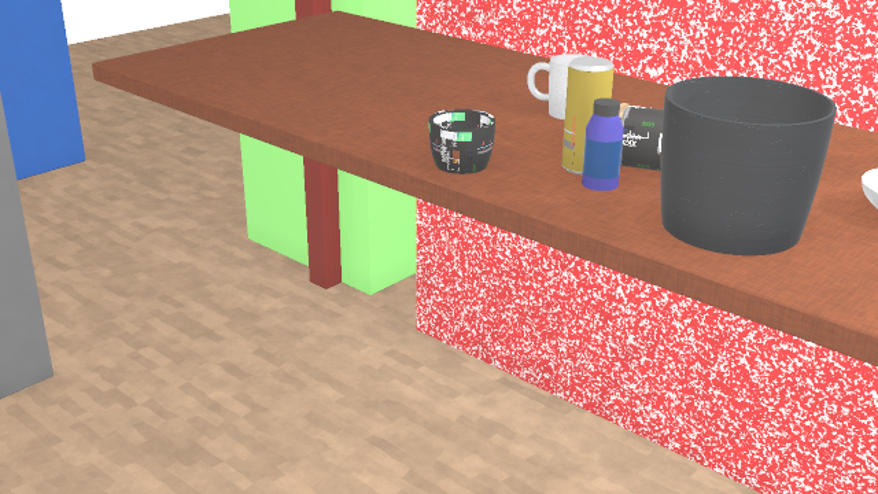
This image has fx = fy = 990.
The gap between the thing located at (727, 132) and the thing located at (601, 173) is 7 centimetres.
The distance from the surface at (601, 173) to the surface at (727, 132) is 22 centimetres.
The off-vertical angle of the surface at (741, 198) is 5°.
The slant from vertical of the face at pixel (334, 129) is 90°.
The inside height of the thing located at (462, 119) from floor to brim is 5 centimetres.
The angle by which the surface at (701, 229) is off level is 82°.
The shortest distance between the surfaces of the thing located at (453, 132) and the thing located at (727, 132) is 22 centimetres.
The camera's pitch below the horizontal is 26°.
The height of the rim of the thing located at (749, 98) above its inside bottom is 13 centimetres.
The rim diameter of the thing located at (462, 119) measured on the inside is 7 centimetres.
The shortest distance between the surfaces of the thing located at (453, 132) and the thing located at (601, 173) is 11 centimetres.
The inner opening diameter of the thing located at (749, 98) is 16 centimetres.
